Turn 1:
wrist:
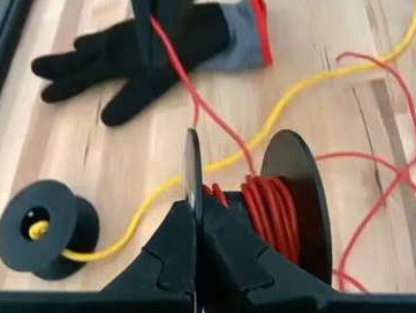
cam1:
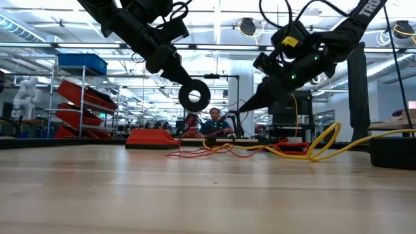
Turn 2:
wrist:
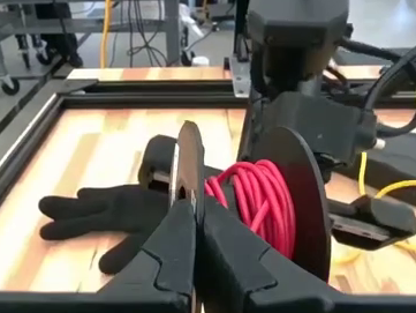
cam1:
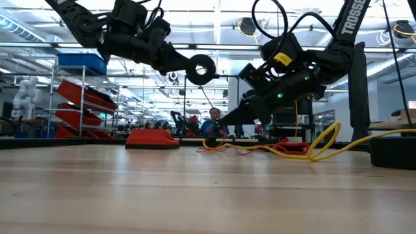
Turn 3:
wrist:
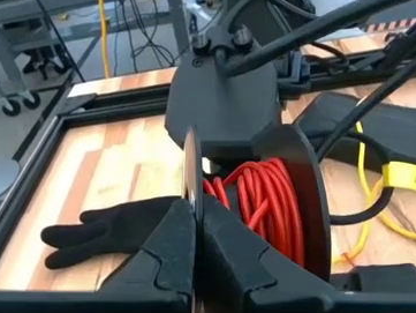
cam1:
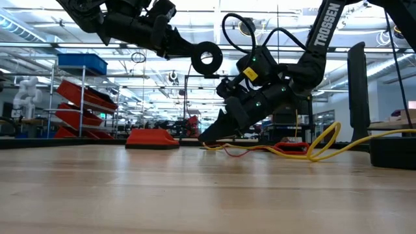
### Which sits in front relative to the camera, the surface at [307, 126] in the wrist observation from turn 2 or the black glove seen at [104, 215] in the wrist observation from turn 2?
The surface at [307, 126] in the wrist observation from turn 2.

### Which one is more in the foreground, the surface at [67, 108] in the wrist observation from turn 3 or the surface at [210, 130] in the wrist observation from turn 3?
The surface at [210, 130] in the wrist observation from turn 3.

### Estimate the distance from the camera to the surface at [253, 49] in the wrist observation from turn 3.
21 cm.

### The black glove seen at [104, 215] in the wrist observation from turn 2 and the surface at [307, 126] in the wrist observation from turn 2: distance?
23 cm.

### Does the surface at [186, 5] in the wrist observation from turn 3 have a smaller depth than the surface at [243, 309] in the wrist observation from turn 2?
No.

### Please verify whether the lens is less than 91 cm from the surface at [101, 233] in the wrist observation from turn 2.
Yes.

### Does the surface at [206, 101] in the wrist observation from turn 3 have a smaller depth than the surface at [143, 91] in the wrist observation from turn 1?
Yes.

